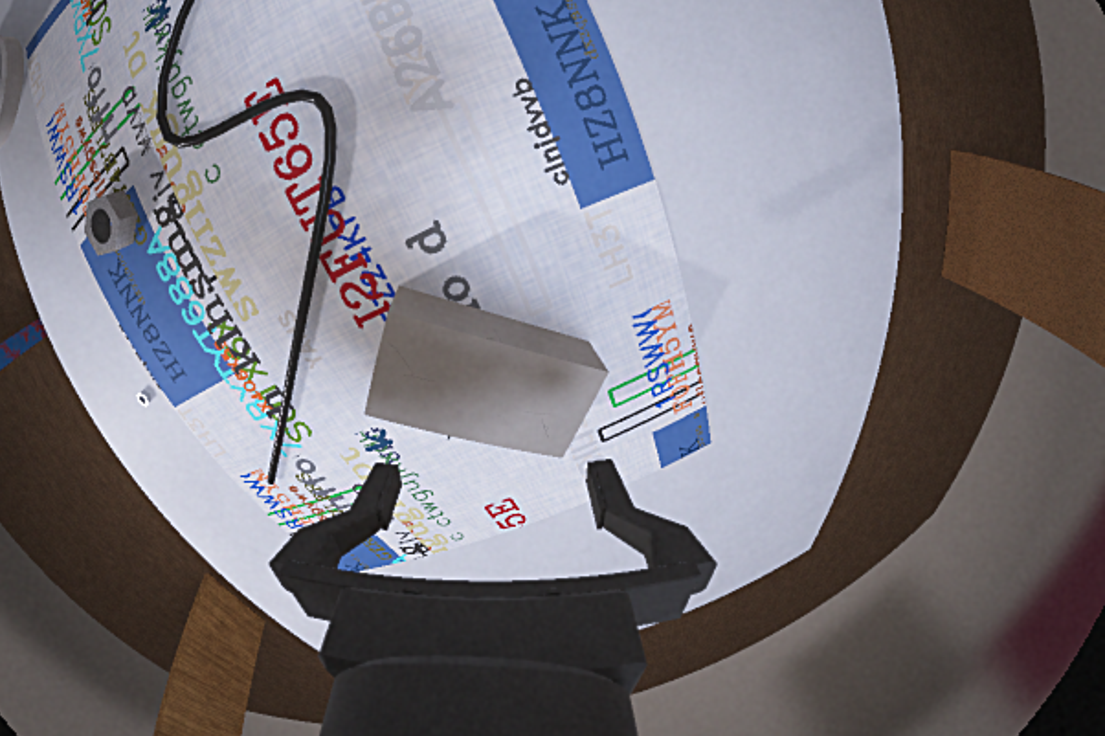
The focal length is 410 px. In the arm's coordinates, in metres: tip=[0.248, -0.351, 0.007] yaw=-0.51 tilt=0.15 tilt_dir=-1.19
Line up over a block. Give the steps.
Block: pixel (481, 375)
Spot straight below the gripper: (482, 399)
Offset right in the picture: about 0.001 m
Offset up in the picture: about 0.013 m
Picture right, in the arm's axes = (cos(yaw), sin(yaw)) = (cos(-0.51), sin(-0.51)) = (0.873, -0.488)
Picture up, in the arm's axes = (-sin(yaw), cos(yaw)) = (0.488, 0.873)
Move = offset right * picture right + offset up * picture up = 0.001 * (0.873, -0.488) + 0.013 * (0.488, 0.873) = (0.007, 0.011) m
Goal = tip + move = (0.248, -0.351) + (0.007, 0.011) = (0.255, -0.340) m
Length of the move = sqrt(0.007^2 + 0.011^2) = 0.013 m
Lined up before moving (within 0.02 m)? 0.013 < 0.02, so yes
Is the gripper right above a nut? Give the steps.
Nut: pixel (101, 226)
Spot straight below the gripper: (482, 399)
Offset right in the picture: about -0.222 m
Offset up in the picture: about 0.105 m
Picture right, in the arm's axes = (cos(yaw), sin(yaw)) = (cos(-0.51), sin(-0.51)) = (0.873, -0.488)
Picture up, in the arm's axes = (-sin(yaw), cos(yaw)) = (0.488, 0.873)
Move = offset right * picture right + offset up * picture up = -0.222 * (0.873, -0.488) + 0.105 * (0.488, 0.873) = (-0.143, 0.200) m
Goal = tip + move = (0.248, -0.351) + (-0.143, 0.200) = (0.105, -0.151) m
Length of the move = sqrt((-0.143)^2 + 0.200^2) = 0.246 m
Lined up (within 0.02 m)? 0.246 >= 0.02, so no
